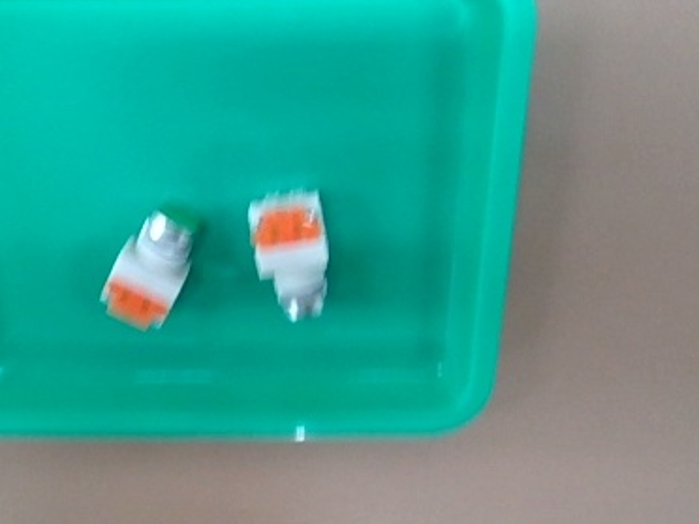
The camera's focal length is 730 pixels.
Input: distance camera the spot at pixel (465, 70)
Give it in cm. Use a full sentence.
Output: Along the camera's viewing axis, the spot at pixel (465, 70) is 37.6 cm out.
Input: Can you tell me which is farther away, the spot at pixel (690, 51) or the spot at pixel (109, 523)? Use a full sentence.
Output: Of the spot at pixel (690, 51) and the spot at pixel (109, 523), the more remote from the camera is the spot at pixel (109, 523).
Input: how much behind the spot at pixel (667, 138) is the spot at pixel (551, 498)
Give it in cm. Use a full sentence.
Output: From the camera, the spot at pixel (551, 498) is more distant than the spot at pixel (667, 138) by 9.2 cm.
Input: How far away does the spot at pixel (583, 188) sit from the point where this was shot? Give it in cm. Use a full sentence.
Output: The depth at the spot at pixel (583, 188) is 40.2 cm.
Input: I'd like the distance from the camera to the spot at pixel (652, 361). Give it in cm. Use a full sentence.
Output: The camera is separated from the spot at pixel (652, 361) by 44.5 cm.
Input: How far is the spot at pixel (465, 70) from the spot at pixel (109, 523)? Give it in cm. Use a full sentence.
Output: Going straight from the spot at pixel (465, 70) to the spot at pixel (109, 523) covers 37.1 cm.
